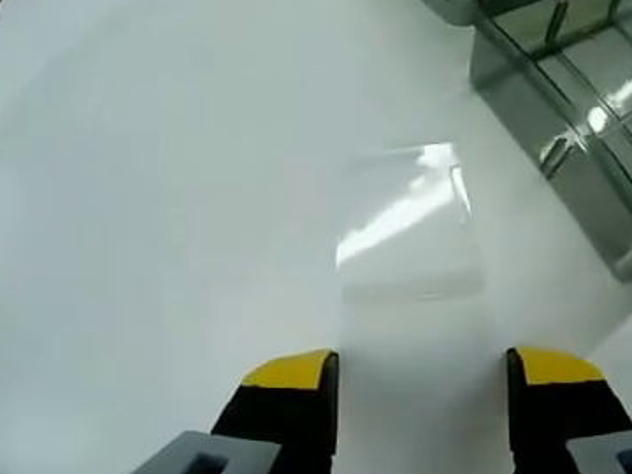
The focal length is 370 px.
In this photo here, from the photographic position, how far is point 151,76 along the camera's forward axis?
0.662ft

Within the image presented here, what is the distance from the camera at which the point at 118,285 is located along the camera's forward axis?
0.17 meters

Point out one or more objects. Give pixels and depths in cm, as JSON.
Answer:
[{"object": "white table", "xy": [167, 120], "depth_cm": 18.7}]

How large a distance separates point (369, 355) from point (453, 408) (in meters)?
0.04

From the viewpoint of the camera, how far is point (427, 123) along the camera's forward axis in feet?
0.48

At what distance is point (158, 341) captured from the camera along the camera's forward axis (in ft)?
0.52

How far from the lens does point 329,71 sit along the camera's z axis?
165 mm

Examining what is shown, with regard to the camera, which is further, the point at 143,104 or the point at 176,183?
the point at 143,104

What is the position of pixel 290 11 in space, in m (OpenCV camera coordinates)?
(-0.022, -0.126, 0.184)

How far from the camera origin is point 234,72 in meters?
0.18

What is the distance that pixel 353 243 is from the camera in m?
0.14

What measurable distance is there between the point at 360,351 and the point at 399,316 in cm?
2.0

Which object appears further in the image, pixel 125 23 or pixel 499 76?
pixel 125 23

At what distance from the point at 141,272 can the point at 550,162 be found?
18.6 cm

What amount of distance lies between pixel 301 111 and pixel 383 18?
0.07m

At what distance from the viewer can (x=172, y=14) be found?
8.51 inches

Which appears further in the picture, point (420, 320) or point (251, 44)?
point (251, 44)

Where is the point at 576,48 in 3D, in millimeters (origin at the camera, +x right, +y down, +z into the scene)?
(125, -93, 131)
